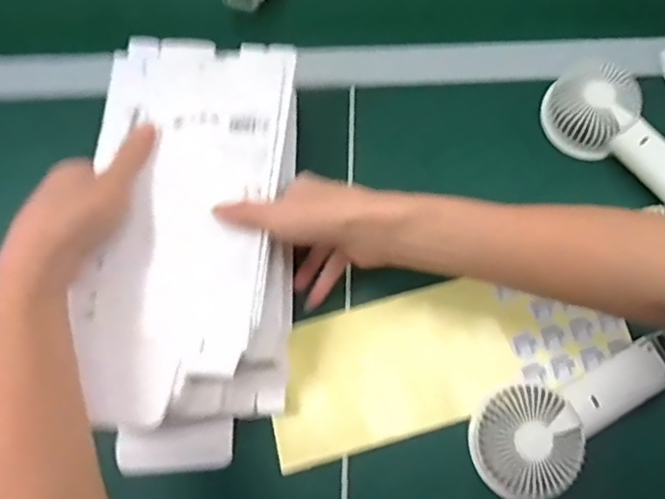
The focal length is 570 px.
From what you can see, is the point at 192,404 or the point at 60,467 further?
the point at 192,404

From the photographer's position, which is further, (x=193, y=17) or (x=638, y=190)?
(x=193, y=17)

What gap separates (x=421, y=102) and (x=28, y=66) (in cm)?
50.6

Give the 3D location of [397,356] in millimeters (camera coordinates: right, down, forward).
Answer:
(58, 91, 493)

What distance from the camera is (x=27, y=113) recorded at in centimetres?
68.0

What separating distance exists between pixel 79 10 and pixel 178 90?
1.576 ft

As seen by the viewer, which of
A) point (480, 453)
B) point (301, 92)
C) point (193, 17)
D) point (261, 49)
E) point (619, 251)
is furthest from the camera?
point (193, 17)

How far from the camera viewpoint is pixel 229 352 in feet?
1.425

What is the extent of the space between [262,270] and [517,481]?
24.8cm

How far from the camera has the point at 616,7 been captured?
2.991 feet

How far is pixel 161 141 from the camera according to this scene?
48.5cm

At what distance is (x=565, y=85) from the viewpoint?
0.492 meters

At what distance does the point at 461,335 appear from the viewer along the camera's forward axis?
1.583 feet

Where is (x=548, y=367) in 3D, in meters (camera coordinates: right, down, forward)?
(0.182, 0.100, 0.460)

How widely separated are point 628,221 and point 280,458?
1.080 feet

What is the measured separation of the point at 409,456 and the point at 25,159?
517 mm

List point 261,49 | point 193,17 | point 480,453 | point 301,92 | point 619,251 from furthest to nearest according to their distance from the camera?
point 193,17 → point 301,92 → point 261,49 → point 480,453 → point 619,251

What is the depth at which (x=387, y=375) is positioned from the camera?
19.36 inches

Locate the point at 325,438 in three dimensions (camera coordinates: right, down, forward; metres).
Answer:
(-0.002, 0.152, 0.481)

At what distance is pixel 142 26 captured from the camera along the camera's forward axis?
2.982 ft

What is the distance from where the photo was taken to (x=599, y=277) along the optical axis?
32.6 centimetres

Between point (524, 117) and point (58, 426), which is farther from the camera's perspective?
point (524, 117)

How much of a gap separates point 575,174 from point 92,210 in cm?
40.0
